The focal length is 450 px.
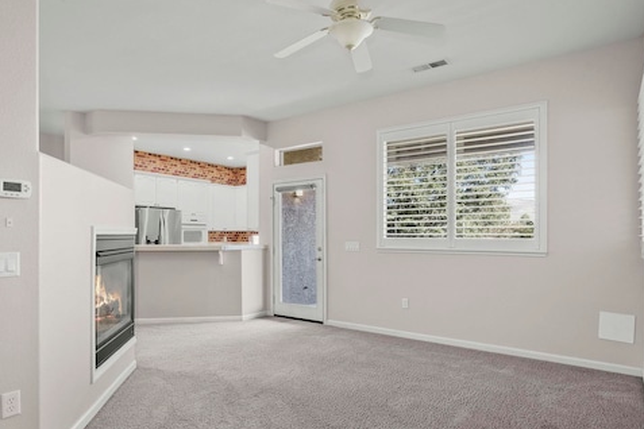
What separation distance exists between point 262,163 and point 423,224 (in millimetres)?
2813

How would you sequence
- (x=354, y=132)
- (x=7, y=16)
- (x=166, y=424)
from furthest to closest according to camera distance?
(x=354, y=132)
(x=166, y=424)
(x=7, y=16)

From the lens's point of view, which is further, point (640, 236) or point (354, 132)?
point (354, 132)

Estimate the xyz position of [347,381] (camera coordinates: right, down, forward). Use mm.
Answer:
(204, 1353, 3545)

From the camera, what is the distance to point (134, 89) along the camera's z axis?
499cm

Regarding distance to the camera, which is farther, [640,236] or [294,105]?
[294,105]

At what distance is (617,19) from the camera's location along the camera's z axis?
139 inches

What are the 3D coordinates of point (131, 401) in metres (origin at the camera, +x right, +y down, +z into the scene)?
(-1.36, 1.33, 3.04)

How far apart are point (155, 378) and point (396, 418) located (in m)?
1.99

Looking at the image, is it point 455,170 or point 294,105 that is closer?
point 455,170

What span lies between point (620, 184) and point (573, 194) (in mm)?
354

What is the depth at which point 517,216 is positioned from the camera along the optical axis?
14.5 feet

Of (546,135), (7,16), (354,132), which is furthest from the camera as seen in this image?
(354,132)

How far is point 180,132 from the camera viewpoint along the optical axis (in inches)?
232

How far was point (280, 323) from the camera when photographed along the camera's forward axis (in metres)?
5.92

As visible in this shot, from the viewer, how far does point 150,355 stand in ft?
13.9

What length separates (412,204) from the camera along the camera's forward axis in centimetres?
513

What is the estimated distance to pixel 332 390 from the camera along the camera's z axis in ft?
10.9

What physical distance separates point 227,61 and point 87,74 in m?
1.52

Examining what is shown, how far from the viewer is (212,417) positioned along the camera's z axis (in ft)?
9.11

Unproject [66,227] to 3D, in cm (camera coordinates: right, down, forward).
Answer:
(-147, 8, 250)

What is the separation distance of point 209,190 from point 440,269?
560 centimetres

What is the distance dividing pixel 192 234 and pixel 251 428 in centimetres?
642
